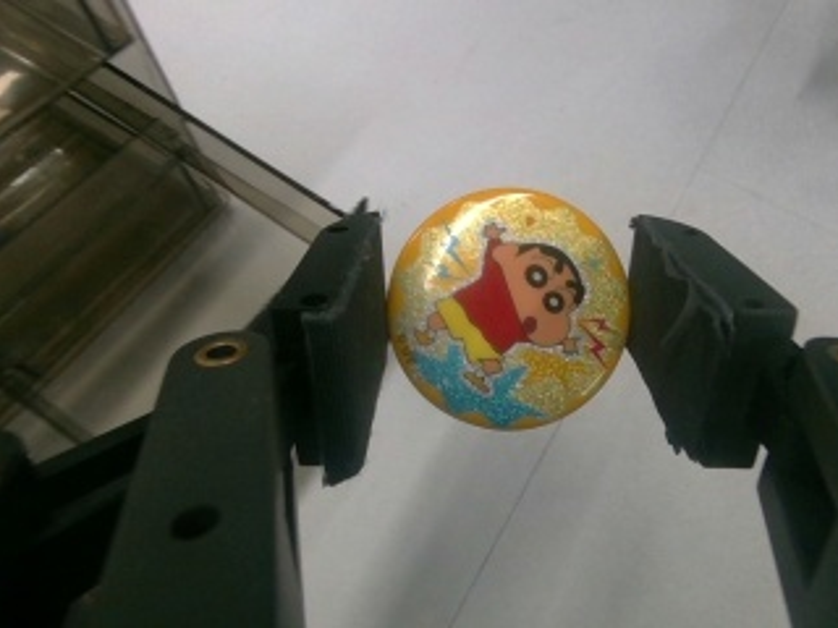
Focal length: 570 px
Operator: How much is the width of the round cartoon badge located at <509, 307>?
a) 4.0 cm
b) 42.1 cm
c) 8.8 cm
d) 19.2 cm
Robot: a
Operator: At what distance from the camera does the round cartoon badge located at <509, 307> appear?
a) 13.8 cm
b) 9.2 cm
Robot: b
